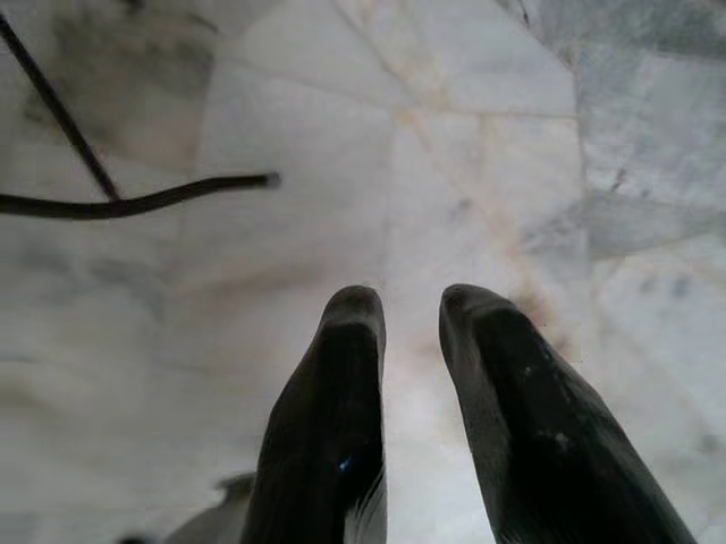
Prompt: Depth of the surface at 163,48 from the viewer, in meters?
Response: The surface at 163,48 sits about 0.885 m away.

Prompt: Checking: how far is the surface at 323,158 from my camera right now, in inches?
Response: It's about 32.5 in away.

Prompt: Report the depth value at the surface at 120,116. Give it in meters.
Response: I'd estimate 0.856 m.

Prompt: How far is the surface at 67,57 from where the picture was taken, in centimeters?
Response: Roughly 88.7 cm from the viewpoint.

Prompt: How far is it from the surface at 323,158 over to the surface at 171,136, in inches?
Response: I get 11.3 in.

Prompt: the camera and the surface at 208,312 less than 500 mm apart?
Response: No

